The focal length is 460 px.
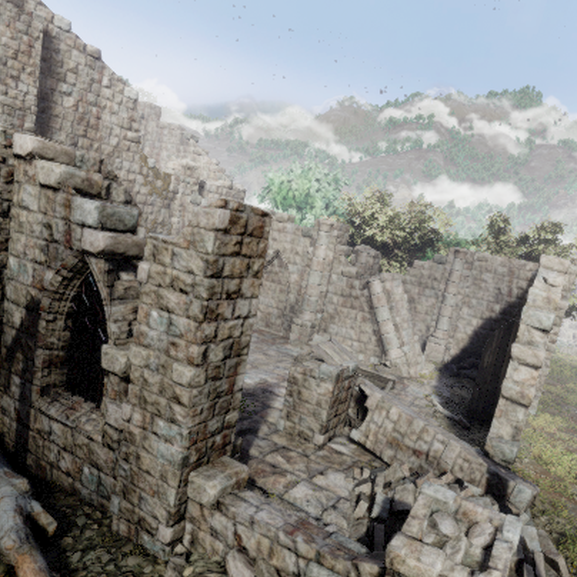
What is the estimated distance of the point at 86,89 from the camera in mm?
21293

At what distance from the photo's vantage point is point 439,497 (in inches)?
234

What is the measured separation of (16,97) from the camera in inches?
737

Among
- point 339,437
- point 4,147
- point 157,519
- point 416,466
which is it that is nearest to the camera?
point 157,519

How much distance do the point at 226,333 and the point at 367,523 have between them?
4624mm

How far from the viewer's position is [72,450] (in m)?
8.88

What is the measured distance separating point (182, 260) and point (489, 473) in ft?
25.9

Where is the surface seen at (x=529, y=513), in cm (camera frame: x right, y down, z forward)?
(529, 495, 925)

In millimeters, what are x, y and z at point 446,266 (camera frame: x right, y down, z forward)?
(8394, -1096, 23539)

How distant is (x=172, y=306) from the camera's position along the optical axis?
23.1 ft

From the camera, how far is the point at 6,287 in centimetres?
981

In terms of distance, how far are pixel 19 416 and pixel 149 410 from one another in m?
4.10

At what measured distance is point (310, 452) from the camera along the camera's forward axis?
437 inches

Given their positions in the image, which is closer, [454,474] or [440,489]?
[440,489]

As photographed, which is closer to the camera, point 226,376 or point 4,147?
point 226,376

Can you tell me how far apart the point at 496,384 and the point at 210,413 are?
11185 millimetres

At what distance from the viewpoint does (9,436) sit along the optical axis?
32.5 feet

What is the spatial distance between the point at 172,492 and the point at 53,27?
1976cm

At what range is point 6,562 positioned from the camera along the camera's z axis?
259 inches

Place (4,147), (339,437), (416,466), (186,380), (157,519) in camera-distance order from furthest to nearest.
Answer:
(339,437)
(416,466)
(4,147)
(157,519)
(186,380)

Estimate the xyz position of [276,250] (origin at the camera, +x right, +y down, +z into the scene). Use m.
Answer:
(-0.50, -1.81, 23.40)

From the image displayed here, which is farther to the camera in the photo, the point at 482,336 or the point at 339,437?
the point at 482,336

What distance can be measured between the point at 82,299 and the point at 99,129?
49.8 feet
